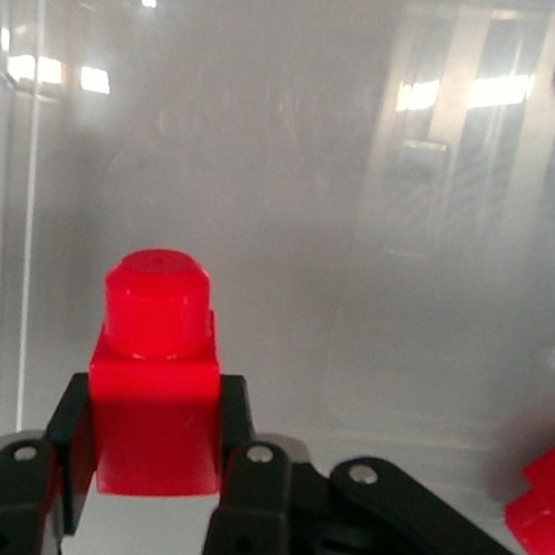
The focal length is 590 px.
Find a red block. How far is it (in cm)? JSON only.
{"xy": [154, 372], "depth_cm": 13.5}
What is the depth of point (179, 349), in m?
0.136
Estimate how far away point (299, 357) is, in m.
0.272
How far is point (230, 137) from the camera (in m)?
0.257
